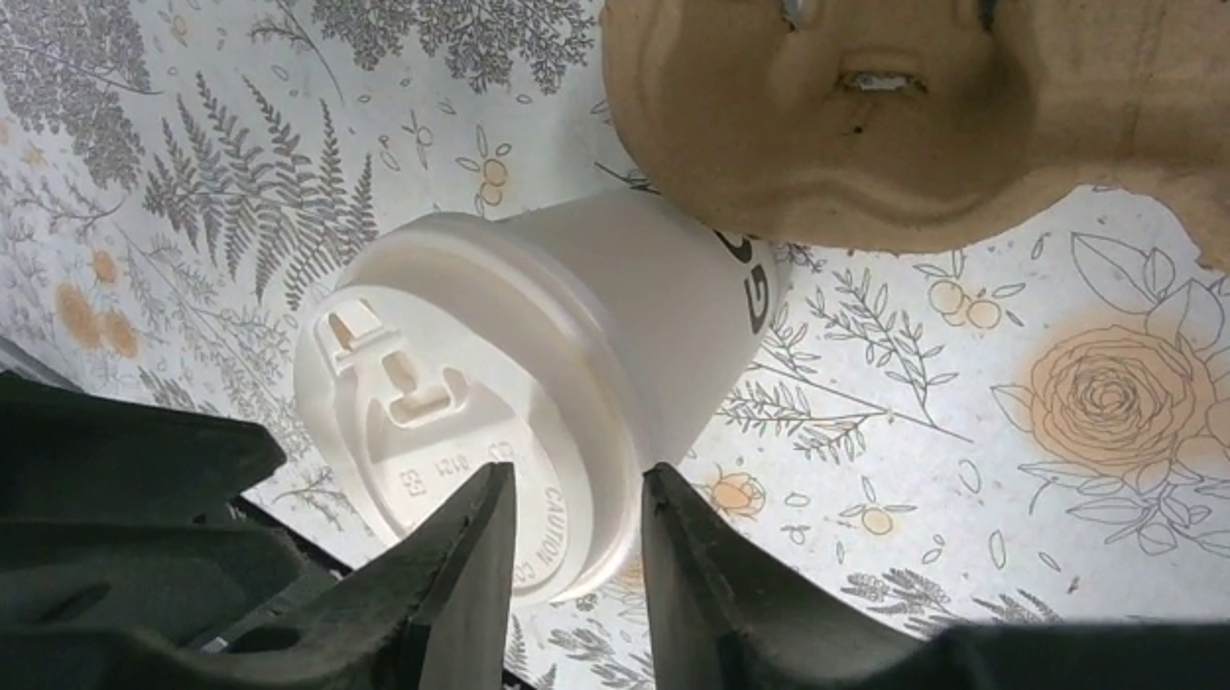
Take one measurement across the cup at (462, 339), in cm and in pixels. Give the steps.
Real size ≈ 8.2 cm
Endpoints: (338, 281), (689, 446)
Size in the image = √((689 − 338)² + (446 − 281)²) = 388 px
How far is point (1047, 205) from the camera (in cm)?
16.6
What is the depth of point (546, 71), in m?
0.267
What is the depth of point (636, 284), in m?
0.178
